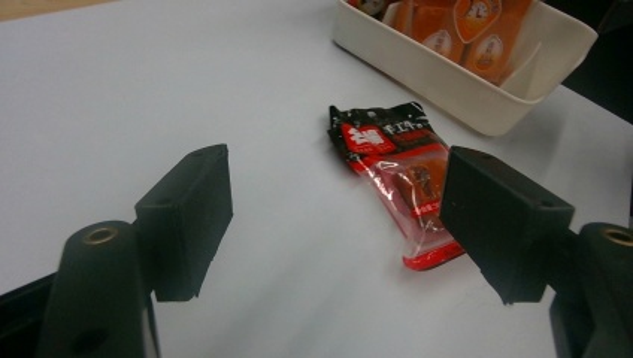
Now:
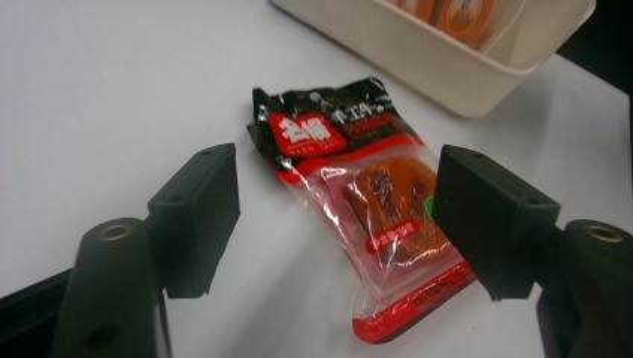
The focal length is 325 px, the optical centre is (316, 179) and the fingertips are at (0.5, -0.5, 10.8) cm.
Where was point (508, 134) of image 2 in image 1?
[523, 151]
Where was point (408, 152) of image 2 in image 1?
[441, 156]
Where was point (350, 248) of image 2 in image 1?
[399, 215]
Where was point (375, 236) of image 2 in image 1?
[418, 207]
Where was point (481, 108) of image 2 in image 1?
[500, 129]
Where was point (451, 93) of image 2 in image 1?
[475, 116]
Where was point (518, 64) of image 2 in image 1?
[531, 97]
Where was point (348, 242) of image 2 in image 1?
[398, 210]
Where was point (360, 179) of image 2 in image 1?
[407, 171]
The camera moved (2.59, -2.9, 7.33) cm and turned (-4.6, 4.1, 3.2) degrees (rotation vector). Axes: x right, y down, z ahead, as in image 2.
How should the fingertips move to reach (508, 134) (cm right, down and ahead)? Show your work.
Same point in image 1: (523, 151)
Lens distortion: small
With the camera's turn undone = (523, 151) rotated by (4.6, -4.1, -3.2) degrees = (491, 116)
Shift in y = 116 - 134 = -18 px
Pixels from centre = 116 - 179 = -63 px
Depth = (focal length * move down - pixels from centre * move ahead) / shift = (325 * (-2.9) - (-63) * 7.33) / (-18) = (-942.5 - (-461.79)) / (-18) = -480.71 / (-18) = 26.7 cm
Right of the camera = (x - centre x) * depth / focal length = (508 - 316) * 26.7 / 325 = 15.8 cm
Down from the camera = (y - centre y) * depth / focal length = (134 - 179) * 26.7 / 325 = -3.7 cm
Offset = (right, down, depth) - fingertips = (15.8, -3.7, 26.7) - (0.5, -0.5, 10.8) = (15.3, -3.2, 15.9) cm
Would the fingertips close on that exact spot? no
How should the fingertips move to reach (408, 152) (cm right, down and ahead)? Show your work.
Same point in image 1: (441, 156)
Lens distortion: small
With the camera's turn undone = (441, 156) rotated by (4.6, -4.1, -3.2) degrees = (414, 124)
Shift in y = 124 - 152 = -28 px
Pixels from centre = 124 - 179 = -55 px
Depth = (focal length * move down - pixels from centre * move ahead) / shift = (325 * (-2.9) - (-55) * 7.33) / (-28) = (-942.5 - (-403.15)) / (-28) = -539.35 / (-28) = 19.3 cm
Right of the camera = (x - centre x) * depth / focal length = (408 - 316) * 19.3 / 325 = 5.5 cm
Down from the camera = (y - centre y) * depth / focal length = (152 - 179) * 19.3 / 325 = -1.6 cm
Offset = (right, down, depth) - fingertips = (5.5, -1.6, 19.3) - (0.5, -0.5, 10.8) = (5.0, -1.1, 8.5) cm
Would the fingertips close on that exact spot? no
